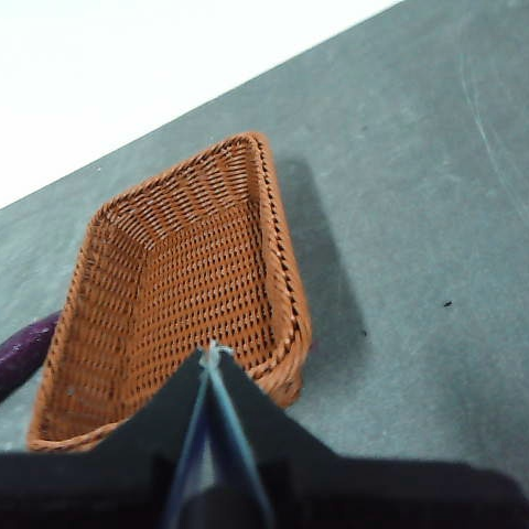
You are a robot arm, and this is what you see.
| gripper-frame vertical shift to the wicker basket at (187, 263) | down: 9 cm |
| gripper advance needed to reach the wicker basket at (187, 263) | 32 cm |
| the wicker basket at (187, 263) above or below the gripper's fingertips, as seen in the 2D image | above |
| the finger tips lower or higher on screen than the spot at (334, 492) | higher |
